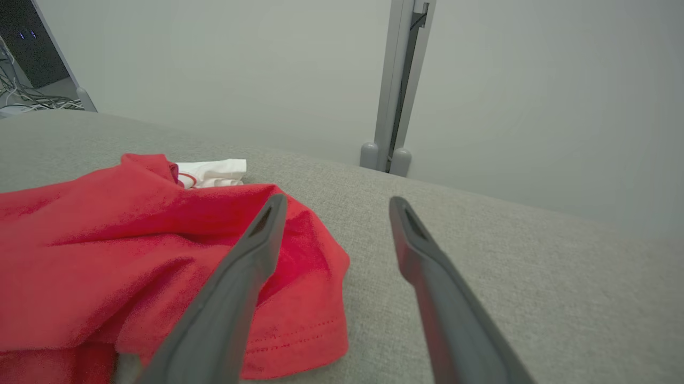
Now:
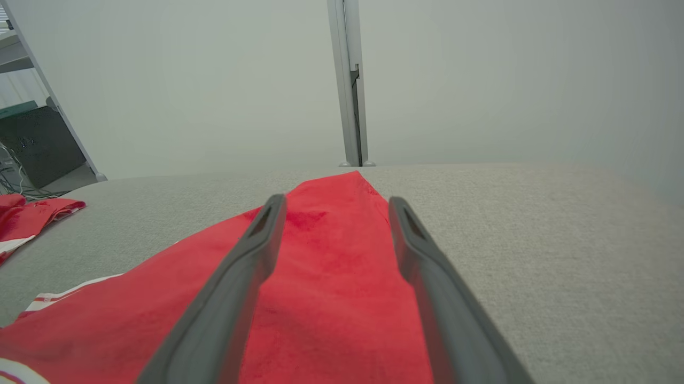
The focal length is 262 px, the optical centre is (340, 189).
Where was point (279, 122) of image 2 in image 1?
[294, 69]
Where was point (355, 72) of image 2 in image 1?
[419, 15]
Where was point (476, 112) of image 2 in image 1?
[582, 118]
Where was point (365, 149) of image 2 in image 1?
[402, 133]
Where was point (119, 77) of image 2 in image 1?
out of view
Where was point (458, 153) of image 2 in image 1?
[531, 168]
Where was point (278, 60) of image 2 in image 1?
out of view
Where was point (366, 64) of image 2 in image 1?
[441, 5]
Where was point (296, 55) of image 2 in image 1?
out of view
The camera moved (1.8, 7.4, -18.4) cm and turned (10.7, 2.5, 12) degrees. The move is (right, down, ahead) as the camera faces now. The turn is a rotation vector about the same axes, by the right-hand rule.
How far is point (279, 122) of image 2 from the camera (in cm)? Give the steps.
Same point in image 1: (294, 69)
Lens distortion: small
Corrected for the turn = (294, 69) rotated by (-10.7, -2.5, -12) degrees = (267, 135)
Parallax in y = 135 − 122 = 13 px
Pixels from centre = 135 − 189 = -54 px
Depth = (focal length × move down − pixels from centre × move ahead) ÷ parallax = (262 × 7.4 − (-54) × (-18.4)) ÷ 13 = (1938.8 − 993.6) ÷ 13 = 945.2 ÷ 13 = 72.7 cm
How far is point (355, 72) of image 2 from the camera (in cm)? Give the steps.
Same point in image 1: (419, 15)
Lens distortion: small
Corrected for the turn = (419, 15) rotated by (-10.7, -2.5, -12) degrees = (371, 70)
Parallax in x = 371 − 355 = 16 px
Pixels from centre = 371 − 340 = 31 px
Depth = (focal length × move right − pixels from centre × move ahead) ÷ parallax = (262 × 1.8 − 31 × (-18.4)) ÷ 16 = (471.6 − (-570.4)) ÷ 16 = 1042 ÷ 16 = 65.1 cm
